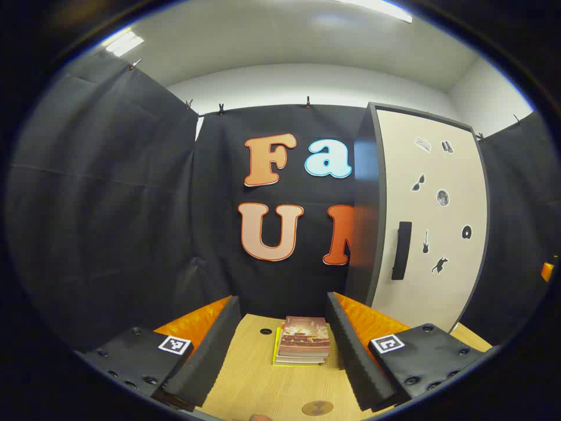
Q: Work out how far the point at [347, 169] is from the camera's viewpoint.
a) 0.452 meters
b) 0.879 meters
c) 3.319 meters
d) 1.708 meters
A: b) 0.879 meters
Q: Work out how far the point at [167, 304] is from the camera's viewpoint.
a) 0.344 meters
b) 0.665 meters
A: b) 0.665 meters
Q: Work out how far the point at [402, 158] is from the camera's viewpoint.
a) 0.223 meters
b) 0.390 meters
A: b) 0.390 meters
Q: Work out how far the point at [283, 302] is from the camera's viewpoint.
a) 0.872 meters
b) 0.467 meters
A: a) 0.872 meters
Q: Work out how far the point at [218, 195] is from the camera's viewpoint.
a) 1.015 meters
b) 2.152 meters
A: a) 1.015 meters
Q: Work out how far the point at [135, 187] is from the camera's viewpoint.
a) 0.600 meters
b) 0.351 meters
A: a) 0.600 meters
